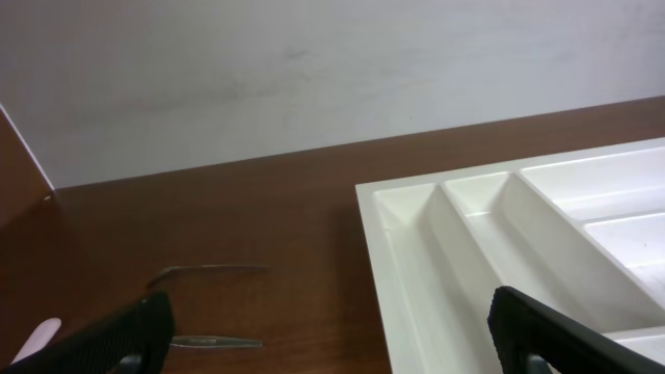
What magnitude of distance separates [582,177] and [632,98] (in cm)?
37.5

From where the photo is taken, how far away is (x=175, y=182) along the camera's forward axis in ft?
1.971

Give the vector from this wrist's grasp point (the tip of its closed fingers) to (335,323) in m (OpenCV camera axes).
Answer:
(0.002, 0.090, 0.211)

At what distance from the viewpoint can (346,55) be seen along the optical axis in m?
0.553

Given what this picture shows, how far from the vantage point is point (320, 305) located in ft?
1.063

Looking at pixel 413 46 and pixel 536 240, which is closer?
pixel 536 240

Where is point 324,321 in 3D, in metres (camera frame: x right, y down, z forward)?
(-0.009, 0.122, 0.308)

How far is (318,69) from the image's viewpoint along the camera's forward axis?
562 millimetres

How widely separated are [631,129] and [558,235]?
13.78 inches

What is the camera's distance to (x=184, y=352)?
29.8cm

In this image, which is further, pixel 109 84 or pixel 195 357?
pixel 109 84

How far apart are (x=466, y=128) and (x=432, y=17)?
198 millimetres

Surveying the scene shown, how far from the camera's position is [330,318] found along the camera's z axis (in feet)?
1.020

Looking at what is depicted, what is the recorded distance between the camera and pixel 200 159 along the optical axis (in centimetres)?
63.1

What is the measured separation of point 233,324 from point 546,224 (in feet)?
1.042

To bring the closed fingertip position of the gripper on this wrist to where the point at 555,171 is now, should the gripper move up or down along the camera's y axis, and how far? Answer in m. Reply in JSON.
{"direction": "up", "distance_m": 0.052}

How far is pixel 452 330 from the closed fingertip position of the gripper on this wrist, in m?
0.233

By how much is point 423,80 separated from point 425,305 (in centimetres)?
40.2

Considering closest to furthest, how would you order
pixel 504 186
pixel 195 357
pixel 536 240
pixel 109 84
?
pixel 195 357, pixel 536 240, pixel 504 186, pixel 109 84

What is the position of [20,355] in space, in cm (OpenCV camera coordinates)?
(-29.5, 15.8, 31.5)

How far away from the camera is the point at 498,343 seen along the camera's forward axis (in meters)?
0.091

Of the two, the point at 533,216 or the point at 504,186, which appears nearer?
the point at 533,216

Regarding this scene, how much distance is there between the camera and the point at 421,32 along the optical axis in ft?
1.775

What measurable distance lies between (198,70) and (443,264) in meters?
0.480

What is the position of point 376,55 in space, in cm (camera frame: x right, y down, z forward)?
(7.0, -21.8, 55.5)

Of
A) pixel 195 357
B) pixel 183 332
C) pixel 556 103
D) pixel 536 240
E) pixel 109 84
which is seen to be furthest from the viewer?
pixel 556 103

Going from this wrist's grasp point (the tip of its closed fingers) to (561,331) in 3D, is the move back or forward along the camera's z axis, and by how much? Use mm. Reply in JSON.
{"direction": "back", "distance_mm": 28}
